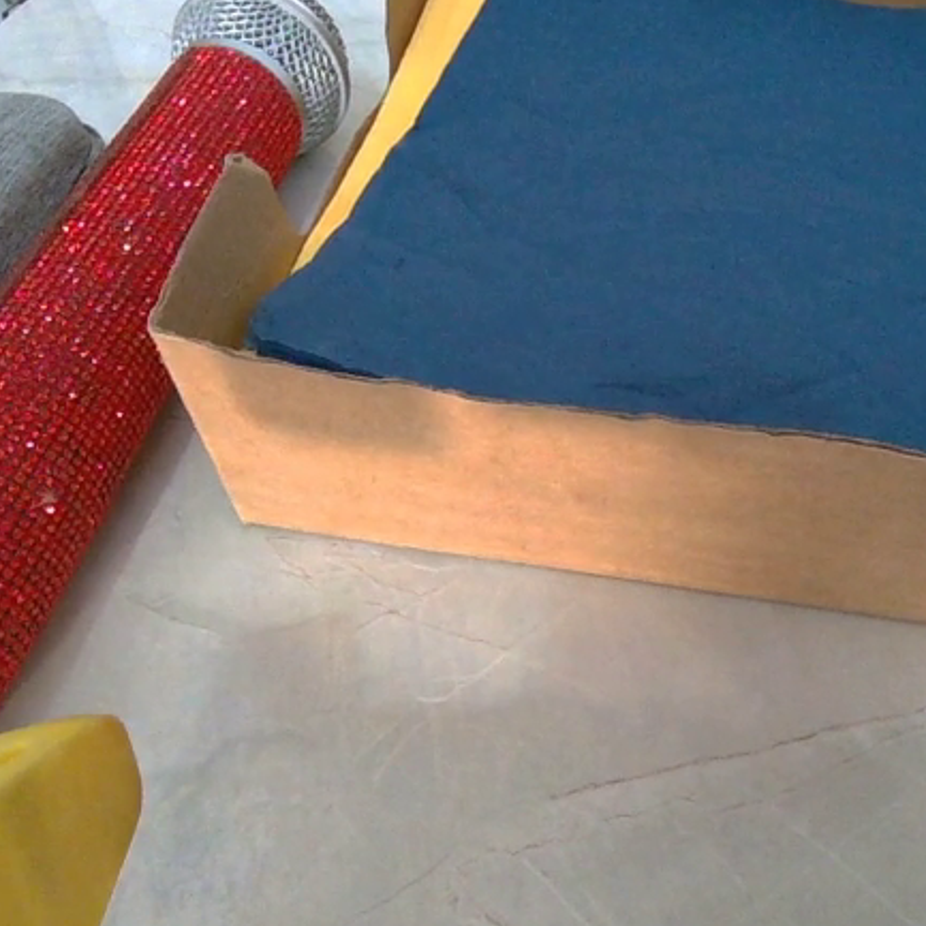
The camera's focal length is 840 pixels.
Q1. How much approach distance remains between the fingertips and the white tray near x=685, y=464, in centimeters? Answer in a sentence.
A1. The camera can't see the white tray from here.

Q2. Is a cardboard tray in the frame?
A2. yes

